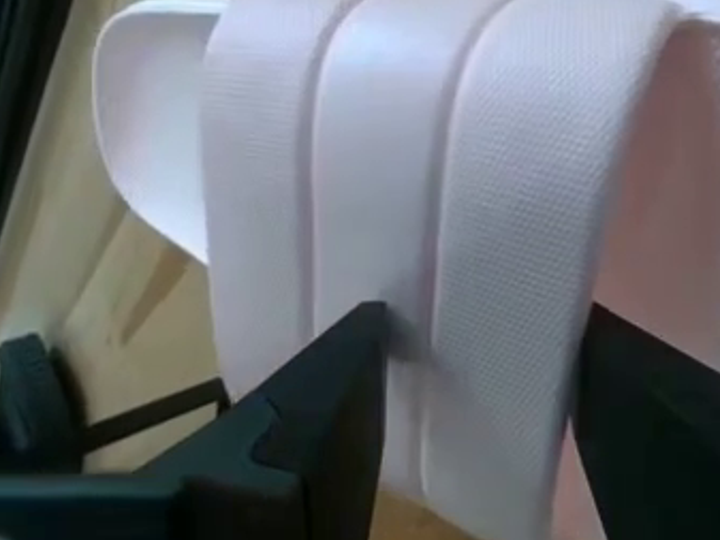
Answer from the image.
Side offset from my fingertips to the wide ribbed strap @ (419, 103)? 1.0 cm to the left.
